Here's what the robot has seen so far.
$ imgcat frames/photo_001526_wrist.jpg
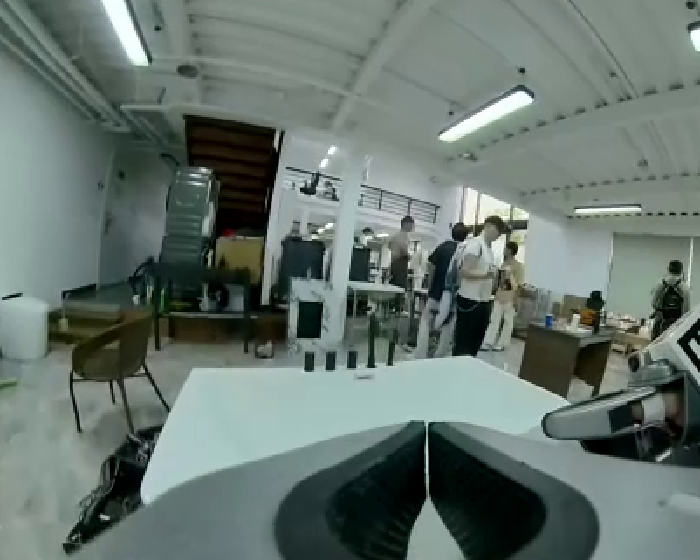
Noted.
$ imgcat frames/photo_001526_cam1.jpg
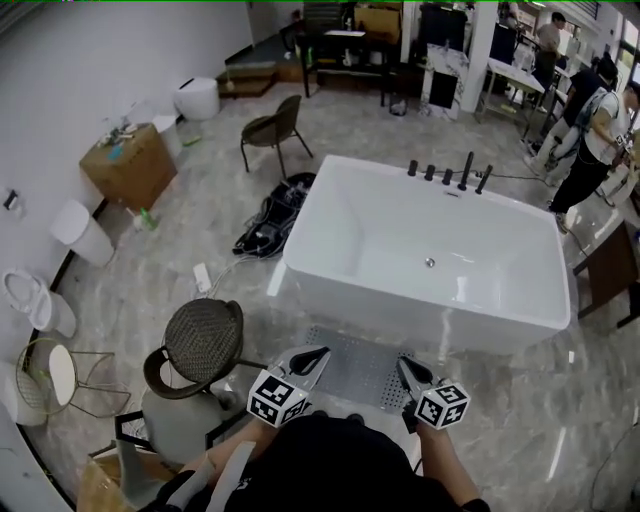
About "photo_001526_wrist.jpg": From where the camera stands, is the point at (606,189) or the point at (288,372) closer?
The point at (288,372).
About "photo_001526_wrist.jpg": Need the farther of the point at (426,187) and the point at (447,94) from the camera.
The point at (426,187).
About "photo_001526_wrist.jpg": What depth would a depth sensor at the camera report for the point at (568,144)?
~2.30 m.
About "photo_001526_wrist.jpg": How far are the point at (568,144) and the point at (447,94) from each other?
~1.63 m.
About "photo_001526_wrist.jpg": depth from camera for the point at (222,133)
~3.49 m.
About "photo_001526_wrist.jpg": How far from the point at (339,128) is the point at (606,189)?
~4.17 m.
